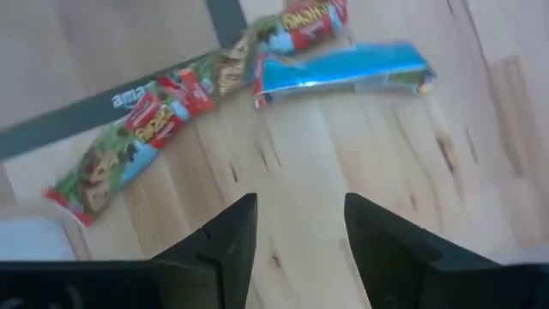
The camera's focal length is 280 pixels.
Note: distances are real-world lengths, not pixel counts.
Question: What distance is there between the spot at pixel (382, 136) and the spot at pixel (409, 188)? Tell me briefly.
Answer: Straight line: 1.9 inches.

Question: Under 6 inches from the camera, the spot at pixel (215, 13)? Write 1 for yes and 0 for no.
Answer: 0

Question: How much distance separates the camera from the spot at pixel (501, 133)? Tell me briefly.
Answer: 8.6 inches.

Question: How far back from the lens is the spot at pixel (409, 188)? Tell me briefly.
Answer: Estimated at 8.8 inches.

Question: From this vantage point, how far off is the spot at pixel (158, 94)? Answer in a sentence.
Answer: That's 7.9 inches.

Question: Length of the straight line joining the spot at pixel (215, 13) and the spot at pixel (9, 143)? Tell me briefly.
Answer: 8.0 inches or so.

